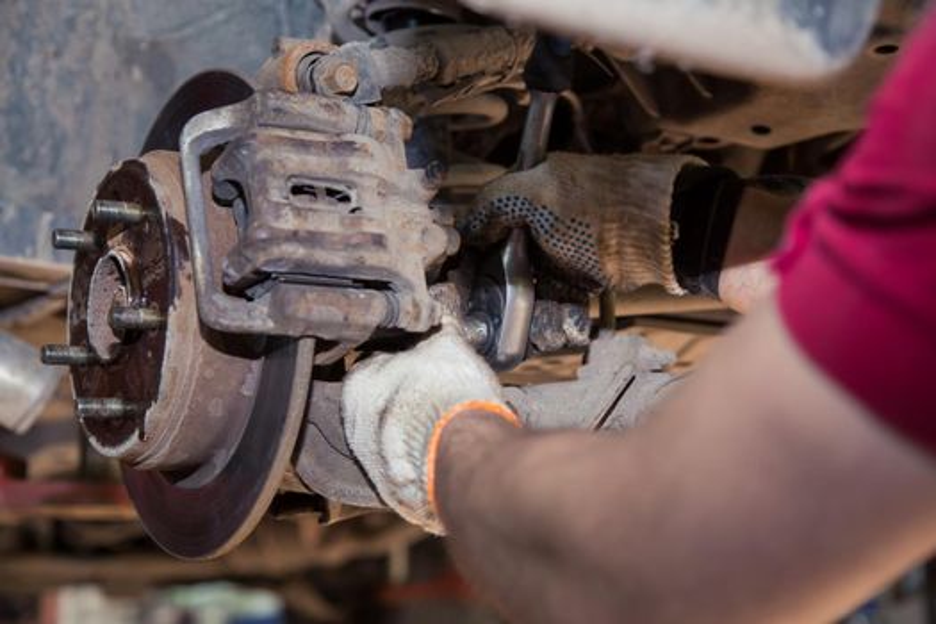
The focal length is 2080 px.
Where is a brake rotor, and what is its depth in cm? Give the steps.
Pixel: (172, 361)
Endpoints: (164, 107), (214, 553)
Apparent span = √((214 - 164)² + (553 - 107)²) = 449 px
Actual span ≈ 28.2 cm
Depth = focal length · actual span / apparent span = 2080 · 28.2 / 449 = 130.6 cm
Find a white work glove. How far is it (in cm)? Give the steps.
Pixel: (591, 216)
Endpoints: (476, 204), (671, 225)
Apparent span = √((671 - 476)² + (225 - 204)²) = 196 px
Actual span ≈ 13.2 cm
Depth = focal length · actual span / apparent span = 2080 · 13.2 / 196 = 140.1 cm
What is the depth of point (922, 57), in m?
0.927
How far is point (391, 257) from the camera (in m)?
1.247
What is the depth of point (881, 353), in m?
0.907
